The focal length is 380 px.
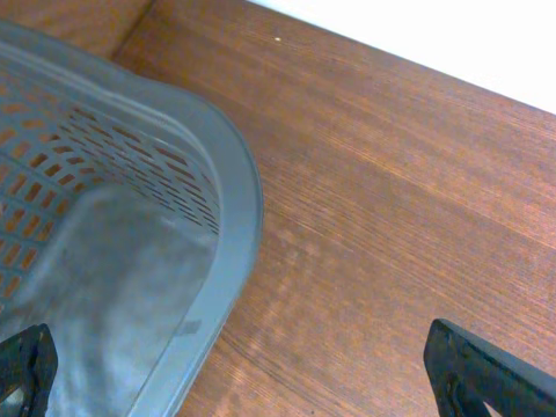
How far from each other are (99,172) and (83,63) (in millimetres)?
244

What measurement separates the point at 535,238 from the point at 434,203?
106 millimetres

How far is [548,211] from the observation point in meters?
0.433

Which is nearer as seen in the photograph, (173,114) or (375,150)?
(173,114)

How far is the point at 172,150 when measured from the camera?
0.645ft

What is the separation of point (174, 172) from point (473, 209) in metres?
0.343

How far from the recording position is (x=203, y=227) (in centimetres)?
41.9

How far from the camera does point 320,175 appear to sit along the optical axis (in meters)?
0.463

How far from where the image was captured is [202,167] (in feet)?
0.583

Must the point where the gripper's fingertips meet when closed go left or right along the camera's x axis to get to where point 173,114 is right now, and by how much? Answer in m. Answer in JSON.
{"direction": "left", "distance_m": 0.040}

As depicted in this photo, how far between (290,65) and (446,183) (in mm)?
248

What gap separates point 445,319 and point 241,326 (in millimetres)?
217

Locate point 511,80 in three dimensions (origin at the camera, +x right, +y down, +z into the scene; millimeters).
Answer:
(264, -146, 450)

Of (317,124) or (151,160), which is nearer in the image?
(151,160)

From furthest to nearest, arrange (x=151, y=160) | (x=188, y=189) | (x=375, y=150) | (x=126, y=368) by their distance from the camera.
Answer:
(x=375, y=150)
(x=126, y=368)
(x=188, y=189)
(x=151, y=160)

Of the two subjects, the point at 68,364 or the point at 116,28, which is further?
the point at 116,28

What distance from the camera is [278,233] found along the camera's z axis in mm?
448

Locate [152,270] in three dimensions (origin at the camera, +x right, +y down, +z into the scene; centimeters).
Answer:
(-14.3, 7.0, 41.5)

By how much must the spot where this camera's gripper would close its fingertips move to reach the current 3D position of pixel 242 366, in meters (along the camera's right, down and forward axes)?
(-0.030, 0.140, 0.316)

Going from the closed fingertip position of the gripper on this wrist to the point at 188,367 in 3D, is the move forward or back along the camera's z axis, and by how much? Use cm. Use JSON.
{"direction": "forward", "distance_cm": 5.1}

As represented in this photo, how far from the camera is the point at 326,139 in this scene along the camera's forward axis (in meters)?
0.476

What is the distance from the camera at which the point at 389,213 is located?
17.51 inches

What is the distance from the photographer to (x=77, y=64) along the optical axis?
0.187 m

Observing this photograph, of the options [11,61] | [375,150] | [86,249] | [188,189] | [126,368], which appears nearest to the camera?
[11,61]

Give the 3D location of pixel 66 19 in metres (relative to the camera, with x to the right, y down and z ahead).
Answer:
(-0.272, -0.245, 0.459)

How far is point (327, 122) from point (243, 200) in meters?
0.346

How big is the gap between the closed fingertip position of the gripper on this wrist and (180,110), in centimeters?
11.9
